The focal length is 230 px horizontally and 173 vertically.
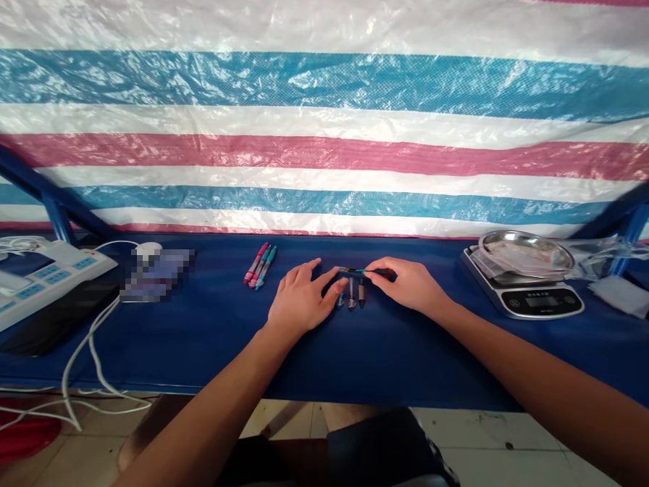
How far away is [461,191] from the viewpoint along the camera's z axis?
439mm

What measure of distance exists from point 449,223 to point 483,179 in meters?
0.131

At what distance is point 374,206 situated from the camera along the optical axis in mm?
503

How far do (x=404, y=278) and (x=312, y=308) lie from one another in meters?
0.155

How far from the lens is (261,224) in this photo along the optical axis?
1.886 ft

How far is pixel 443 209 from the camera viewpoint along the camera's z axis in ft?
1.570

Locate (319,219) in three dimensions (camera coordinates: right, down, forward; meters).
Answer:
(-0.009, -0.076, 0.546)

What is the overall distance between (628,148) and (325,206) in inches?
20.38

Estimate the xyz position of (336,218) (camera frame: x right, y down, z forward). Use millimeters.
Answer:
(32, -78, 535)

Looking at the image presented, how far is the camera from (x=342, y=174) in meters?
0.462

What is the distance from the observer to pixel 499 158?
372mm

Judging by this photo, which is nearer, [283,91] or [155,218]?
[283,91]

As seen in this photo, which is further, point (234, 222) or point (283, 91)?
point (234, 222)

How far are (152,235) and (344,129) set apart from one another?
586mm

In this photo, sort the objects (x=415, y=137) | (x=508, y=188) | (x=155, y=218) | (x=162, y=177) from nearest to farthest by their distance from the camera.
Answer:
(x=415, y=137)
(x=508, y=188)
(x=162, y=177)
(x=155, y=218)

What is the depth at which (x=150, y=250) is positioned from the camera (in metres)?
0.540

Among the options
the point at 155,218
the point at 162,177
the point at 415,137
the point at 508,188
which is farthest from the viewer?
the point at 155,218

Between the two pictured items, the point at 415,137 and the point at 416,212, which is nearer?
the point at 415,137

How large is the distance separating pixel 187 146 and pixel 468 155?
1.652 feet

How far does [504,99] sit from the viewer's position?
302 mm

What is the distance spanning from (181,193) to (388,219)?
1.569 feet

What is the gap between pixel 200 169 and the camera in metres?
0.492

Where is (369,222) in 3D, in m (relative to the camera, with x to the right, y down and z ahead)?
(0.110, -0.066, 0.532)
